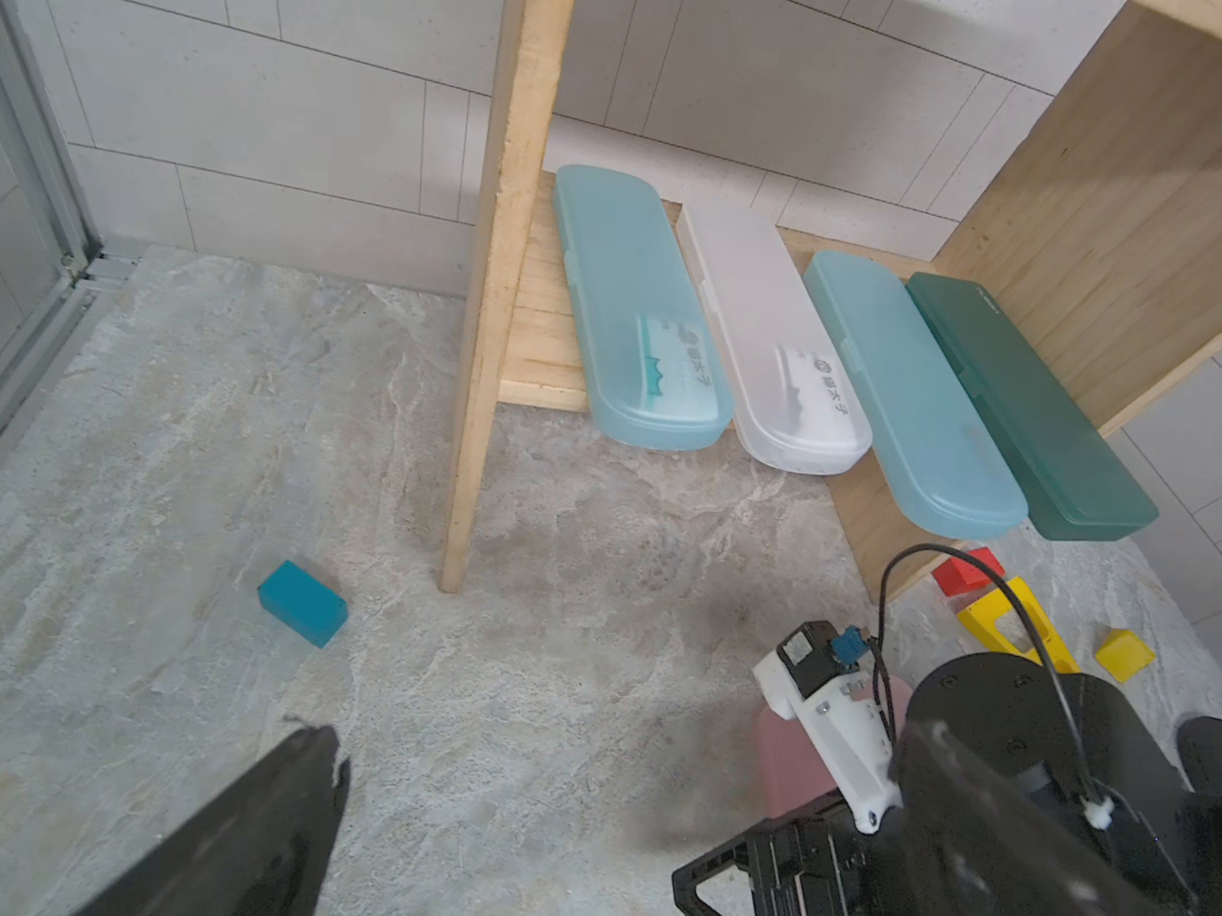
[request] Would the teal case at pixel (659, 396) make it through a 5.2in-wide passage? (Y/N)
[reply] Y
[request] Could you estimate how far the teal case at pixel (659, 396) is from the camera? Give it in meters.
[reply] 0.281
